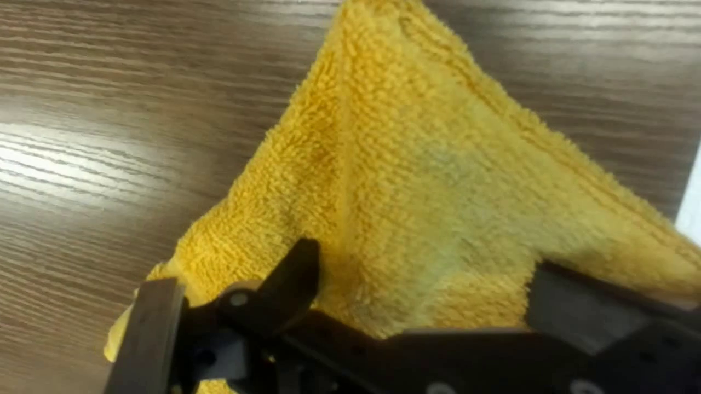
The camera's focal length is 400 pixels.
Estimate the camera's range to the surface at (193, 125). Answer in mm.
~162 millimeters
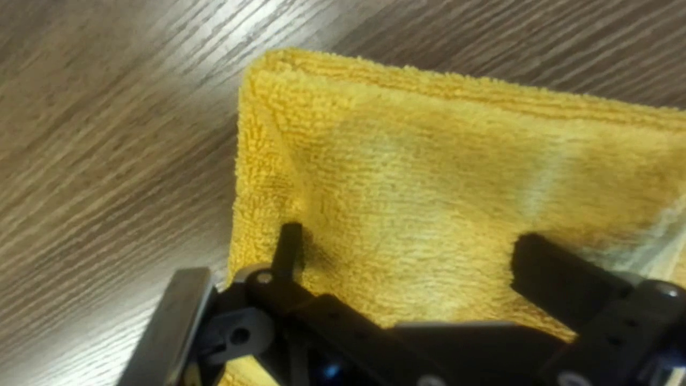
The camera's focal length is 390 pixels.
Estimate the camera's range to the surface at (651, 181). Answer in mm.
~132 millimeters
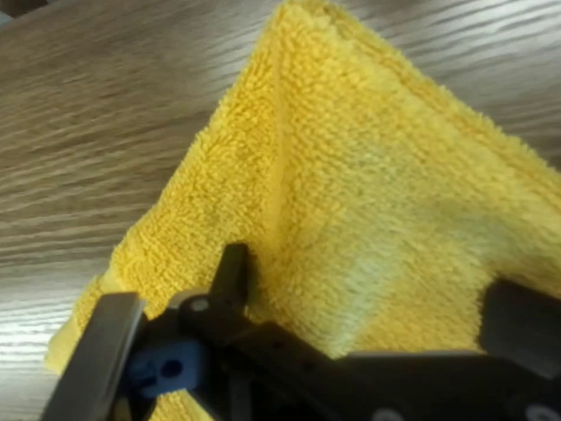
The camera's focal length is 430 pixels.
Estimate the camera's range to the surface at (103, 177). Answer in mm.
~193 millimeters
